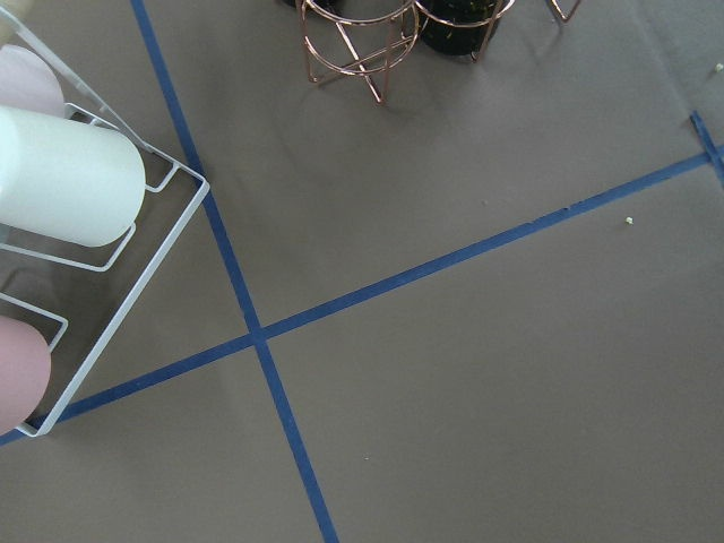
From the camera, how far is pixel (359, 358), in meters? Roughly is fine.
~0.40 meters.
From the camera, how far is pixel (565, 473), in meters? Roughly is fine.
~0.39 meters.
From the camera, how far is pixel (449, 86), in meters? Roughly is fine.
~0.44 meters.
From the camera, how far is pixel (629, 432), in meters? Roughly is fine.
~0.40 meters.
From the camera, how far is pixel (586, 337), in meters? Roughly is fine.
~0.41 meters.
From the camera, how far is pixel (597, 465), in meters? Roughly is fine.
~0.39 meters.
